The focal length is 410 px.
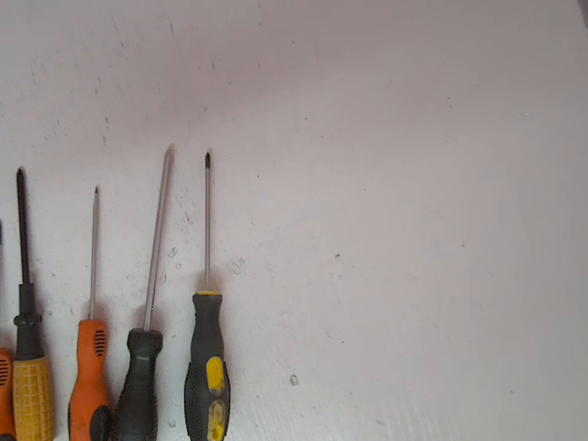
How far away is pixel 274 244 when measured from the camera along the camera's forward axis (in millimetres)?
243

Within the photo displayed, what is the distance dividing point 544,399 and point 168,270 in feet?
0.748

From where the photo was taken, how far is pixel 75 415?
19.4cm

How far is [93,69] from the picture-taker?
23.2 cm

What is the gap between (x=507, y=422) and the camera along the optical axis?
260 mm

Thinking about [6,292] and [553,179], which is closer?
[6,292]

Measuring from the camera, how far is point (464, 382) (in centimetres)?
25.7

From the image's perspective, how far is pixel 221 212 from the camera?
239mm

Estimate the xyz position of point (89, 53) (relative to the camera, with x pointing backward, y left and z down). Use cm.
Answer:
(-23.3, 12.2, -9.3)

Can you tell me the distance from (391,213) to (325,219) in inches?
1.48

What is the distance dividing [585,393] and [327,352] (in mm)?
147

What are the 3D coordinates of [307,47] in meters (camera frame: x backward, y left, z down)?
(-0.257, -0.004, -0.092)

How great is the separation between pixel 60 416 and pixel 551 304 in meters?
0.294

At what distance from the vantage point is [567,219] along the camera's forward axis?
276 mm

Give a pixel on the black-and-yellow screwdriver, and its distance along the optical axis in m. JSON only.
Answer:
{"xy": [207, 373], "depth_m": 0.209}

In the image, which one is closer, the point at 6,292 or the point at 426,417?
the point at 6,292

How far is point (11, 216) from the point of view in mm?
215
